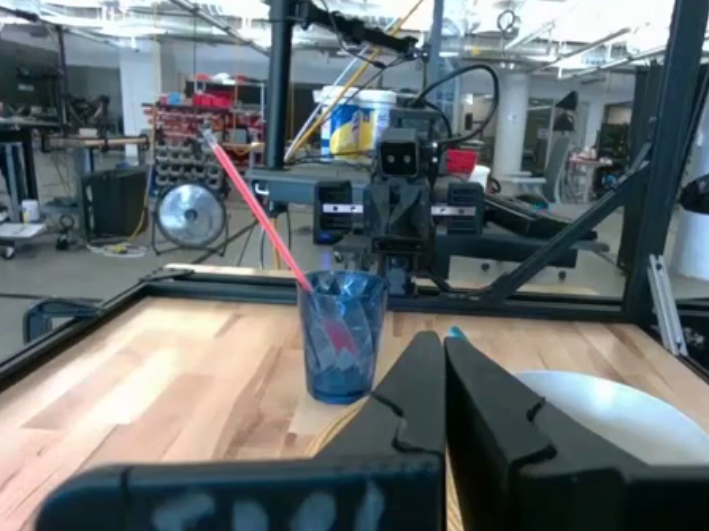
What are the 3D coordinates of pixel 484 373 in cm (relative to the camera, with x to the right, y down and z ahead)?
(2.2, 1.8, 8.3)

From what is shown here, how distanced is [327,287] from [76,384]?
0.726ft

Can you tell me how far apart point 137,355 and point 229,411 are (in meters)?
0.13

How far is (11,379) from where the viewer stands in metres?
0.46

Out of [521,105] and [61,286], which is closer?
[61,286]

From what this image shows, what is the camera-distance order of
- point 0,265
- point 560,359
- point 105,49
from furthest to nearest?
point 105,49 > point 0,265 > point 560,359

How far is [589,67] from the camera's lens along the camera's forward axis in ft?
11.45

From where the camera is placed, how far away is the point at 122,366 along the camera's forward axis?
473 millimetres

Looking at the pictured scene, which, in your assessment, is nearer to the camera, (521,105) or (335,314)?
(335,314)

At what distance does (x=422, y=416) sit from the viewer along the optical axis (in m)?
0.07

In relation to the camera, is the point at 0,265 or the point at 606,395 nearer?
the point at 606,395

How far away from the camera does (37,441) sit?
1.238 ft

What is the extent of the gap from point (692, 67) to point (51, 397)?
744 millimetres

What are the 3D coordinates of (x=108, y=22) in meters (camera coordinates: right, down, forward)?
(-1.823, -1.814, 3.999)

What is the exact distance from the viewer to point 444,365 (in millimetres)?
88

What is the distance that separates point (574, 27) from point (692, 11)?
11.004 ft

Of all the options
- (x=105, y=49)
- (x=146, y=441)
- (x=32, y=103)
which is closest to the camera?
(x=146, y=441)

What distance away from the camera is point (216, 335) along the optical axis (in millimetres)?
529

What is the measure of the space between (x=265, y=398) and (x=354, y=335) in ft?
0.29

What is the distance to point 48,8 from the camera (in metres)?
4.01

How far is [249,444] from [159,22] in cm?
427.6

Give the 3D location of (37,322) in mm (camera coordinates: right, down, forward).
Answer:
(-322, 59, 553)

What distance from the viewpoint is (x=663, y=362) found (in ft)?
1.58
